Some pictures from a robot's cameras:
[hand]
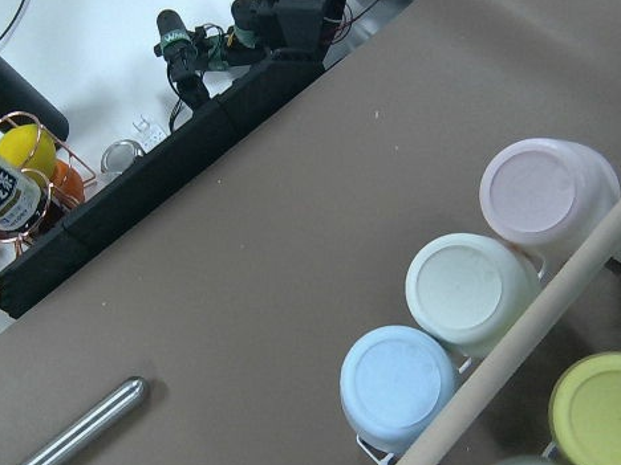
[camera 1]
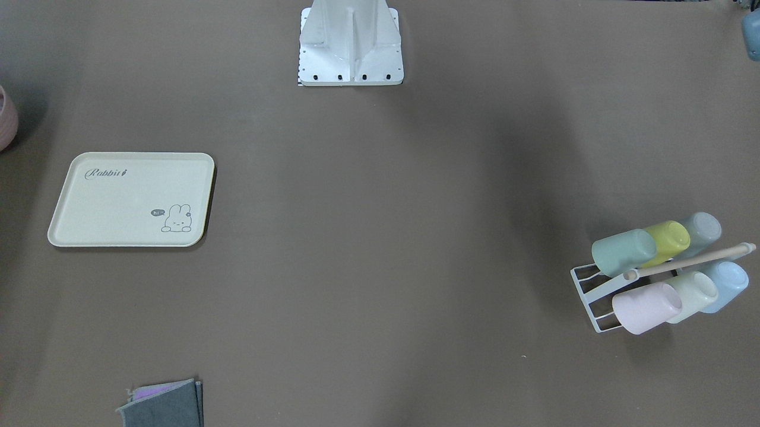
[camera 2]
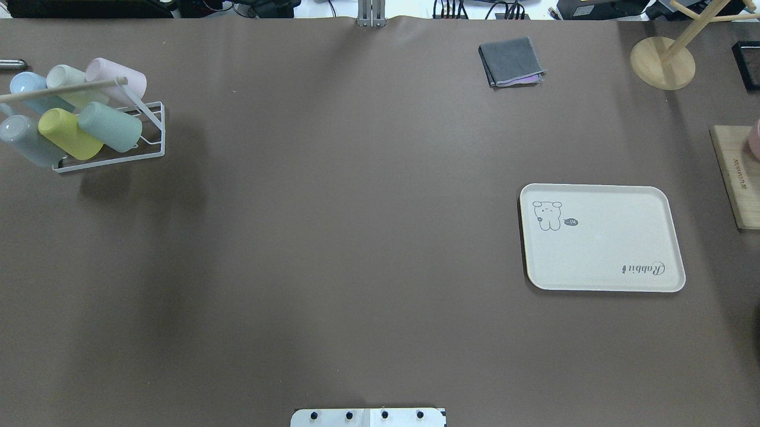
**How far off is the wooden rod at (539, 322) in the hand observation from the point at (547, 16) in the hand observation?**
around 0.382 metres

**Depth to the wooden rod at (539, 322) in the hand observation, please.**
around 0.288 metres

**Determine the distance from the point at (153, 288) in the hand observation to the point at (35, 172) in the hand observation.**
around 0.217 metres

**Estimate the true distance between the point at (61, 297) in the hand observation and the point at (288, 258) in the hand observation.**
around 0.233 metres

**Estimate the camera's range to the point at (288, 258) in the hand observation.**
around 0.539 metres

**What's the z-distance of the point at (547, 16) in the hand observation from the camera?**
around 0.568 metres

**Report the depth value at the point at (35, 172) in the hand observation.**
around 0.666 metres

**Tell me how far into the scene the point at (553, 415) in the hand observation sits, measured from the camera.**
around 0.292 metres

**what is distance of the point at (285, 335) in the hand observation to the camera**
around 0.509 metres

